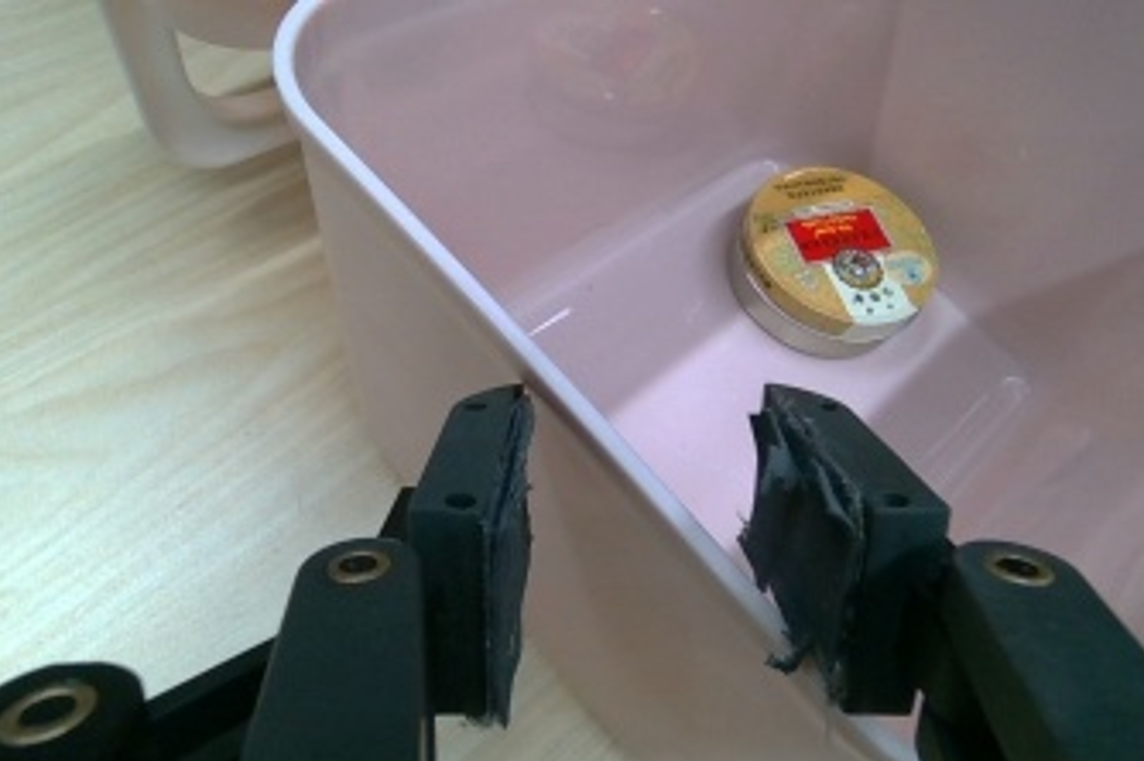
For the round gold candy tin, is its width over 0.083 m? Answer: no
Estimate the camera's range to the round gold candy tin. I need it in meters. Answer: approximately 0.253 m
